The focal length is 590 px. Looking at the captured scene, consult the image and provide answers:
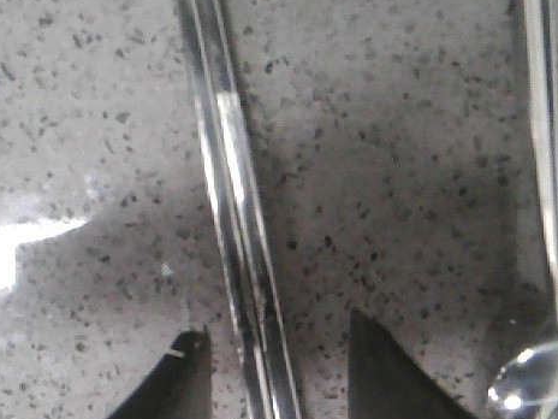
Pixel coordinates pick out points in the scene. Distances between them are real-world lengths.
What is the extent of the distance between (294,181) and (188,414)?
6.6 cm

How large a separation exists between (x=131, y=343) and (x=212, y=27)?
2.99 inches

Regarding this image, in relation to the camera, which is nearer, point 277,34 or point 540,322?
point 277,34

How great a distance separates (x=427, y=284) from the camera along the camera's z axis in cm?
15.0

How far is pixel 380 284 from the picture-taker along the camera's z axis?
5.82 inches

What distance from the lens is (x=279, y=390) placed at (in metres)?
0.149

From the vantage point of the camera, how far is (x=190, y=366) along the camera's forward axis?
9.6cm

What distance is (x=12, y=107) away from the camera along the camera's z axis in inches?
5.06

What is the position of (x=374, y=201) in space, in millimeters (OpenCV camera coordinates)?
(23, -2, 143)

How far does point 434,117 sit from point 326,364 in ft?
0.218

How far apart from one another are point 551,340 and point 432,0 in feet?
0.290

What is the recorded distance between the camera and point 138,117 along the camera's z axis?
132 millimetres

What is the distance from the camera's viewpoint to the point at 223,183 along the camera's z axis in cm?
13.7

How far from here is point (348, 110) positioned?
0.138m

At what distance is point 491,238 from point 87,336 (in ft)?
0.333

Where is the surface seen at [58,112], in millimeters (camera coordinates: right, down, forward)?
(-48, -21, 130)

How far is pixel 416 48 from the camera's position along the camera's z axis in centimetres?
13.8

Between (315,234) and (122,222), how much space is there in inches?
1.80

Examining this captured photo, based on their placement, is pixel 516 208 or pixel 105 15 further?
pixel 516 208

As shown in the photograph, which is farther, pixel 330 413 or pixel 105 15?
pixel 330 413

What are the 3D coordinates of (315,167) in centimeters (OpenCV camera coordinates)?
(0.9, -1.0, 14.0)
